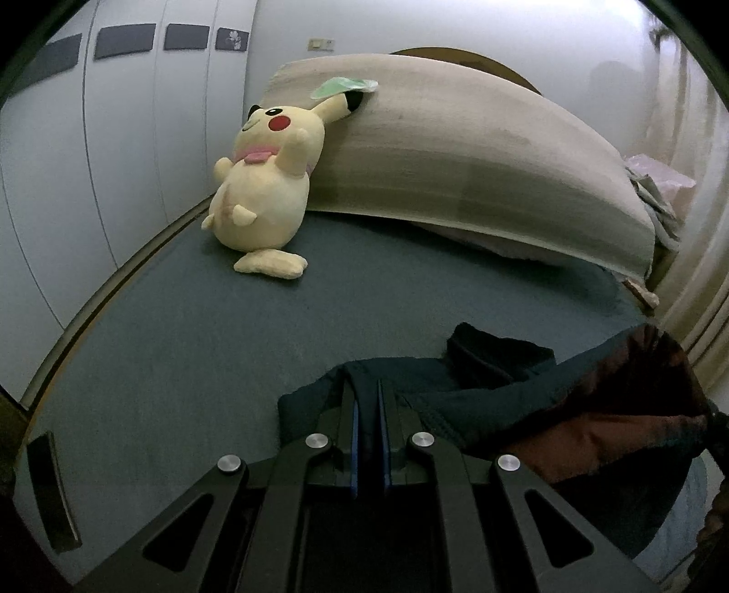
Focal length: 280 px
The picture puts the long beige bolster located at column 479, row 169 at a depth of 49.0 centimetres.
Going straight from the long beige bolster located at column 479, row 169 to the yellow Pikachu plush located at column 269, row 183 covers 40.9 centimetres.
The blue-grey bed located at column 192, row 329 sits 32.7 centimetres from the camera.
